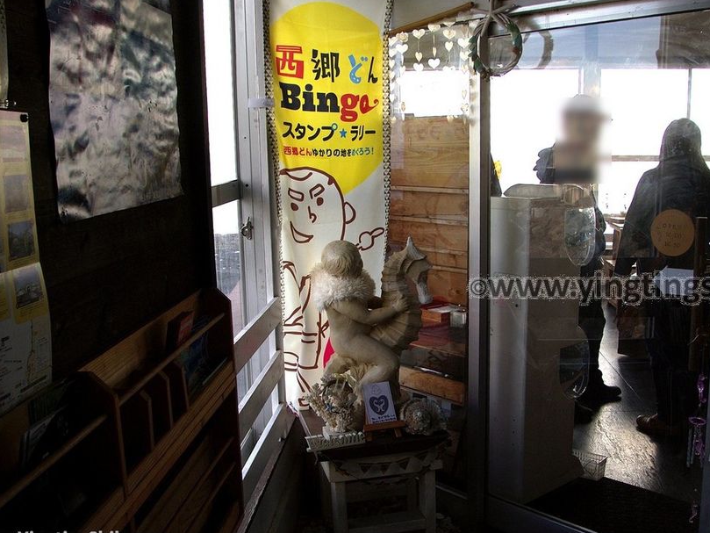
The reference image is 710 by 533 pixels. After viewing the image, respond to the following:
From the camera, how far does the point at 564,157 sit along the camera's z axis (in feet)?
8.57

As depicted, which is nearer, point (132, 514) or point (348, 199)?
point (132, 514)

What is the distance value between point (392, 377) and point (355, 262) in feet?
1.52

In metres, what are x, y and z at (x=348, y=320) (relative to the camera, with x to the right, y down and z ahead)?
(-0.02, 0.20, 2.69)

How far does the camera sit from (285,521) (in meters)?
2.83

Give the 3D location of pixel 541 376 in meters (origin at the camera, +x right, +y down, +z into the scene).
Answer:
(0.75, 0.44, 2.82)

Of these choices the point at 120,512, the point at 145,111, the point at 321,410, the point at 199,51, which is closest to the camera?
the point at 120,512

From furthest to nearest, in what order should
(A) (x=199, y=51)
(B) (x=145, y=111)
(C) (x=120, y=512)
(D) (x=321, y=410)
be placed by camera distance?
(D) (x=321, y=410) → (A) (x=199, y=51) → (B) (x=145, y=111) → (C) (x=120, y=512)

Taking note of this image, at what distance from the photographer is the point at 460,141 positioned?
110 inches

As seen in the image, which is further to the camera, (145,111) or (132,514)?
(145,111)

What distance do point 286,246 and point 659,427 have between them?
157 centimetres

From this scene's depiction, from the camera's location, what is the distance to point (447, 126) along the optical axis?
281 centimetres

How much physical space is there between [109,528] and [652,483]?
2.11 metres

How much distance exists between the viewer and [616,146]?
2.48 meters

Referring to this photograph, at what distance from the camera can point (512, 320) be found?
282cm

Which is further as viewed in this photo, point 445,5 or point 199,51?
point 445,5

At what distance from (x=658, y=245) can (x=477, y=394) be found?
0.95 metres

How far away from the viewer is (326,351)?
2918mm

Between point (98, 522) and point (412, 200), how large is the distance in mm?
2026

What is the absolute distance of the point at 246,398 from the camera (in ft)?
8.67

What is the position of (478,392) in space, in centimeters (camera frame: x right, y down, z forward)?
(51, 52, 289)

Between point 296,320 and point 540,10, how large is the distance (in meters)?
1.50

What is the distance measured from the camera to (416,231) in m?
2.97
